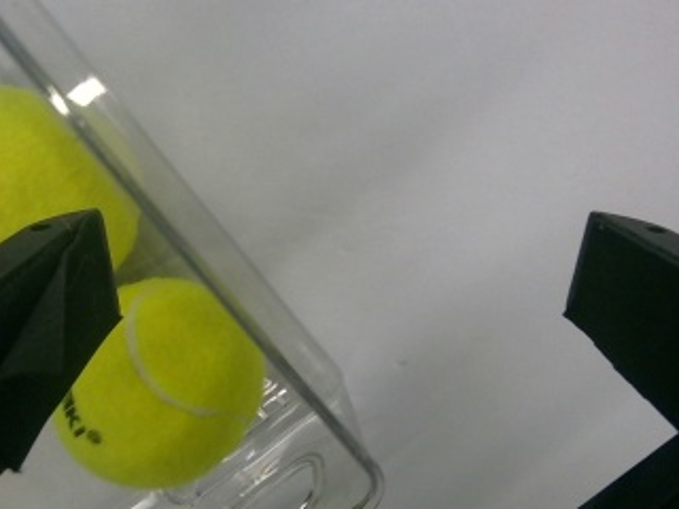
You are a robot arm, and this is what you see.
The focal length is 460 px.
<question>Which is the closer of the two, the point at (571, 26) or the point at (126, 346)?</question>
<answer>The point at (126, 346)</answer>
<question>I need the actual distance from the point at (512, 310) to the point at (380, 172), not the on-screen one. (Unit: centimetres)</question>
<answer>8.3 cm</answer>
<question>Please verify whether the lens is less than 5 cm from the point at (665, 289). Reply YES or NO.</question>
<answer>NO</answer>
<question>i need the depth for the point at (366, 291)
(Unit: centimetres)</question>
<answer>19.3 cm</answer>
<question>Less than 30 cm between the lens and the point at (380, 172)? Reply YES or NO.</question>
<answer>YES</answer>
